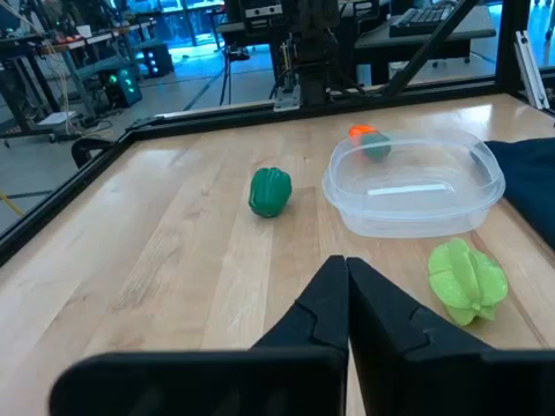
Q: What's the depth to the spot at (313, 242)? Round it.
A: It's roughly 37 cm from the lens.
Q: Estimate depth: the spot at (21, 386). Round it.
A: 29 cm or so.
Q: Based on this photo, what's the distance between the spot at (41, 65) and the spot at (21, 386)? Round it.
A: Best guess: 453 cm.
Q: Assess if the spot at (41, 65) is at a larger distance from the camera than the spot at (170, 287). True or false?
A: true
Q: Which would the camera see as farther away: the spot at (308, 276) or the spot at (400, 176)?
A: The spot at (400, 176), by depth.
